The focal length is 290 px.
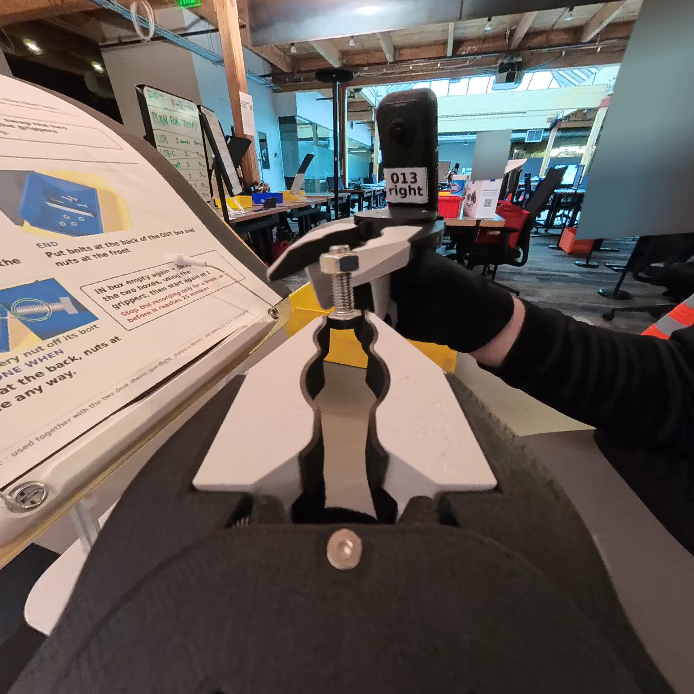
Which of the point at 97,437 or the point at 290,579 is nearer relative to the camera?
the point at 290,579

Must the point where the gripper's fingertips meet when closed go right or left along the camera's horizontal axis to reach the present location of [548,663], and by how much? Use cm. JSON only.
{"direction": "right", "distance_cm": 2.6}

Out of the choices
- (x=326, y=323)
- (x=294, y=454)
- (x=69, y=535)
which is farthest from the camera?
(x=69, y=535)

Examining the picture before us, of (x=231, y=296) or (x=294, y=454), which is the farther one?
(x=231, y=296)

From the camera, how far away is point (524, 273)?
3446mm

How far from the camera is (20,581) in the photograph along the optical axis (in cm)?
24.2

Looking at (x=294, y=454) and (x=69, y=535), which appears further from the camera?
(x=69, y=535)

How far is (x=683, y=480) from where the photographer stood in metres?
0.289

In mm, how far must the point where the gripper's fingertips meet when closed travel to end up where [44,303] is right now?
178

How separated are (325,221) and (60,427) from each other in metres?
5.052

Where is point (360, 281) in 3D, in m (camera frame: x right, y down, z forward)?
(0.007, -0.037, 0.164)

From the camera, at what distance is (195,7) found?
11.930ft

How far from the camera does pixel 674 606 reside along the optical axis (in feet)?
0.732

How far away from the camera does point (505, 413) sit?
0.405 m

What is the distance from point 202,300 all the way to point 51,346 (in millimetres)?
101

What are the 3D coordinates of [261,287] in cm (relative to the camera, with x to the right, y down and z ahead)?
(-8.9, -6.2, 30.1)

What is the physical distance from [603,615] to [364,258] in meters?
0.156

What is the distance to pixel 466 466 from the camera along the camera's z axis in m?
0.067

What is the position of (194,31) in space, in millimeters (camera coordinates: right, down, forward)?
(-2290, -4741, 4377)

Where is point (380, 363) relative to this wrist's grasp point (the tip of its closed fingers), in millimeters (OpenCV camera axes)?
(12, 21, -52)

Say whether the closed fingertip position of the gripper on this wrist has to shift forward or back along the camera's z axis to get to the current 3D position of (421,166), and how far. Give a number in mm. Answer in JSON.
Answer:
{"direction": "forward", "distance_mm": 86}

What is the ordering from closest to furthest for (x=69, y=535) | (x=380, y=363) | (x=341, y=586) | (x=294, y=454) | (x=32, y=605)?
(x=341, y=586), (x=294, y=454), (x=380, y=363), (x=32, y=605), (x=69, y=535)

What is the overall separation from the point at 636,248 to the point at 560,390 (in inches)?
132.34

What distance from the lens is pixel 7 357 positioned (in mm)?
146

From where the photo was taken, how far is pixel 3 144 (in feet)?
0.657

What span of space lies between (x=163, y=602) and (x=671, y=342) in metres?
0.456

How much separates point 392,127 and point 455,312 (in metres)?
0.161
